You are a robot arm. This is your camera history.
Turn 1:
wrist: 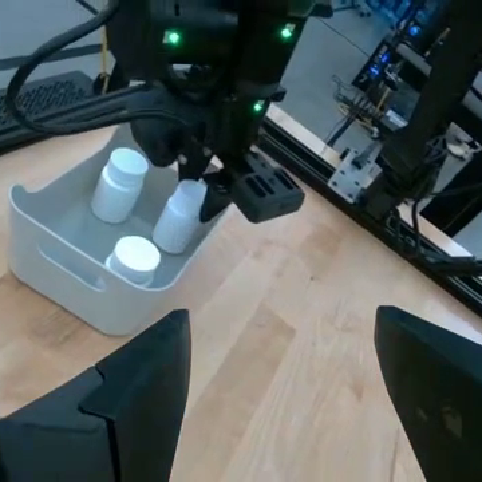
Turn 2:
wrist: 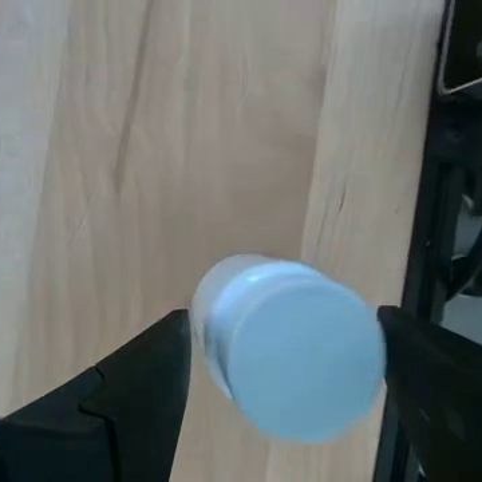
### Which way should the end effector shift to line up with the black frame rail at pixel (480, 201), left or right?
Right.

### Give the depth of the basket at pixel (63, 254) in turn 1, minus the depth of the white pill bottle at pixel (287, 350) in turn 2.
8.8 in.

